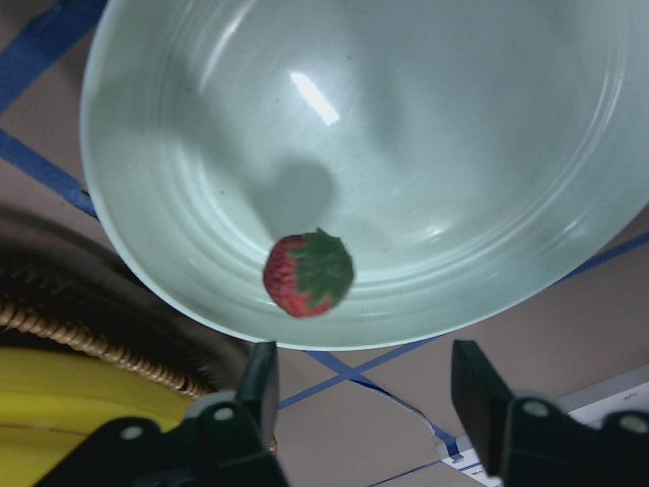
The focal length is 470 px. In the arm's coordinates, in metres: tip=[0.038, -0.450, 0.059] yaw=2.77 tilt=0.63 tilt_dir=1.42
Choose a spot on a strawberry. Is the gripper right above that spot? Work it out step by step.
Strawberry: pixel (309, 269)
Where the gripper would land: (350, 287)
Offset right in the picture ~ -0.015 m
Offset up in the picture ~ 0.018 m
Picture right, in the arm's axes = (cos(yaw), sin(yaw)) = (cos(2.77), sin(2.77)) = (-0.932, 0.363)
Picture up, in the arm's axes = (-sin(yaw), cos(yaw)) = (-0.363, -0.932)
Move = offset right * picture right + offset up * picture up = -0.015 * (-0.932, 0.363) + 0.018 * (-0.363, -0.932) = (0.007, -0.022) m
Target = tip + move = (0.038, -0.450) + (0.007, -0.022) = (0.045, -0.472) m
Length of the move = sqrt(0.007**2 + (-0.022)**2) = 0.023 m
Lined up (within 0.02 m)? 0.023 >= 0.02, so no
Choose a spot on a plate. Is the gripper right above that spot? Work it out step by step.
Plate: pixel (462, 137)
Where the gripper would land: (350, 287)
Offset right in the picture ~ 0.045 m
Offset up in the picture ~ 0.043 m
Picture right, in the arm's axes = (cos(yaw), sin(yaw)) = (cos(2.77), sin(2.77)) = (-0.932, 0.363)
Picture up, in the arm's axes = (-sin(yaw), cos(yaw)) = (-0.363, -0.932)
Move = offset right * picture right + offset up * picture up = 0.045 * (-0.932, 0.363) + 0.043 * (-0.363, -0.932) = (-0.058, -0.024) m
Target = tip + move = (0.038, -0.450) + (-0.058, -0.024) = (-0.020, -0.474) m
Length of the move = sqrt((-0.058)**2 + (-0.024)**2) = 0.063 m
Lined up (within 0.02 m)? 0.063 >= 0.02, so no
